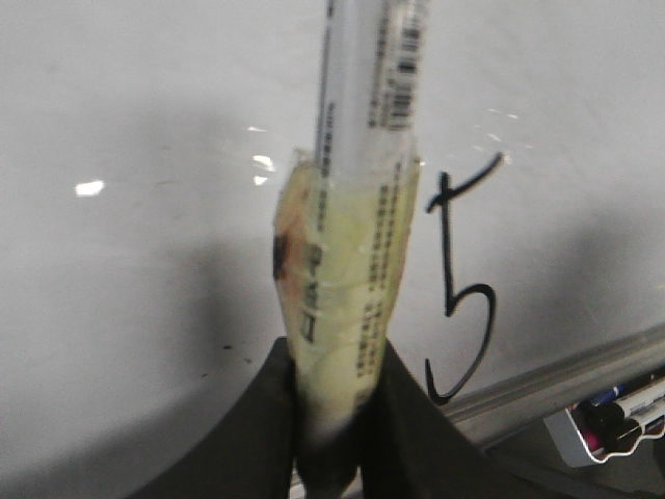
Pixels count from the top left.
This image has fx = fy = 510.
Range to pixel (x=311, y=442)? The depth is 9.5cm.
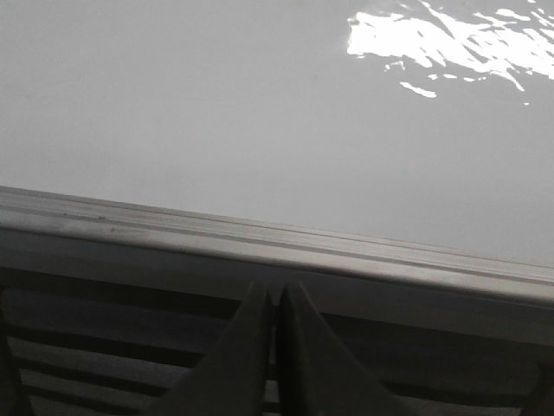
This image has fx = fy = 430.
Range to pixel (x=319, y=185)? The depth is 21.4cm.
